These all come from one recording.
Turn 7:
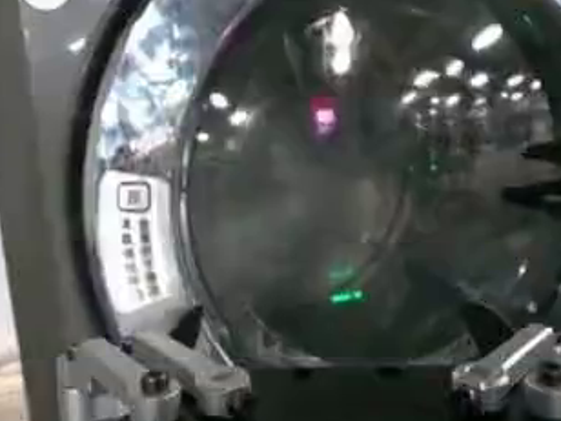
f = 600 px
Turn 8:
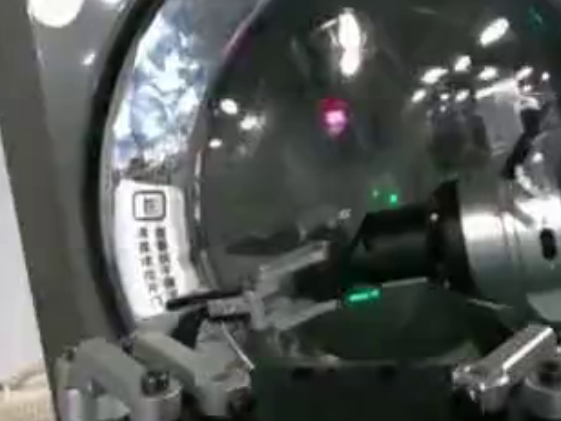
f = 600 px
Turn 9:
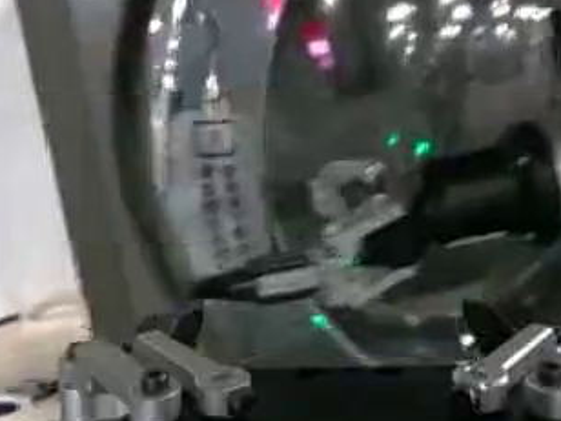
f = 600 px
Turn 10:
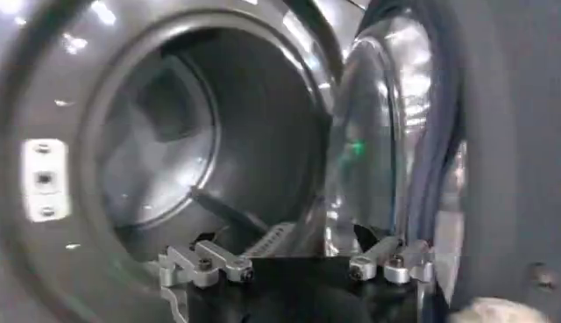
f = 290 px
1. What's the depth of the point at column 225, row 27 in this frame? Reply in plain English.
It's roughly 37.8 centimeters from the lens.
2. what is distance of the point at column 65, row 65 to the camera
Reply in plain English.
28.3 centimeters from the camera.
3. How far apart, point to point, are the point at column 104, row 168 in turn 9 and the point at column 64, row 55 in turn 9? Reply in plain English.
I'd say 9.4 centimeters.
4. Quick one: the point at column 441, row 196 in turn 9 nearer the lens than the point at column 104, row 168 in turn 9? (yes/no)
Yes
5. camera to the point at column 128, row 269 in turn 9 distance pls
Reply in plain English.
52.5 centimeters or so.
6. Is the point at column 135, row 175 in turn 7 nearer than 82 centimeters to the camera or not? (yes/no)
Yes
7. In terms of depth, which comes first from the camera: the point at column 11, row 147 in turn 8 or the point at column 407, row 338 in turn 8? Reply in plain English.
It's the point at column 11, row 147 in turn 8.
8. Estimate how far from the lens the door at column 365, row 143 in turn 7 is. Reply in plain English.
It's 55.3 centimeters away.
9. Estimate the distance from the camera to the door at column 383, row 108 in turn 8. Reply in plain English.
Maybe 54.7 centimeters.
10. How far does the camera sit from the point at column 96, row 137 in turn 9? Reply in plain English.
49.0 centimeters.
